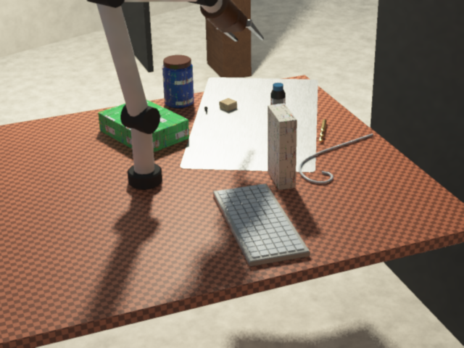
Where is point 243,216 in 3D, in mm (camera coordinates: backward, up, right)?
(-1880, -93, 25)

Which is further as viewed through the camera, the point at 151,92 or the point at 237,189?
the point at 151,92

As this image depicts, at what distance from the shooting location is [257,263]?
174.0 centimetres

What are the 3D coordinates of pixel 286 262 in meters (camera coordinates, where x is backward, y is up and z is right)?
(-1.750, -0.181, 0.110)

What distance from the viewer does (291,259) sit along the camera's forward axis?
1.760 m

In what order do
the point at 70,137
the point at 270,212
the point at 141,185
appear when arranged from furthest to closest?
the point at 70,137 > the point at 141,185 > the point at 270,212

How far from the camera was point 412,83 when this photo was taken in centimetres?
253.0

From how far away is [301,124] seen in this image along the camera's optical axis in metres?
2.327

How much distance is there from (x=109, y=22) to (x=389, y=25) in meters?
1.094

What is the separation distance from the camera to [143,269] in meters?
1.739

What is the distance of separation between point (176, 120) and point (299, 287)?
854 mm

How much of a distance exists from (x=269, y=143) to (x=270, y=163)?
0.170 ft

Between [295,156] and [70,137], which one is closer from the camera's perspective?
[295,156]

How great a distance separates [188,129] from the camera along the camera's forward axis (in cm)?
224.9

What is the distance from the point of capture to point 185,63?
2378 millimetres

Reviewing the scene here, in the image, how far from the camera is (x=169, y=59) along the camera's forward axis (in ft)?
7.898

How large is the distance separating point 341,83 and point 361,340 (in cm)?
199.7
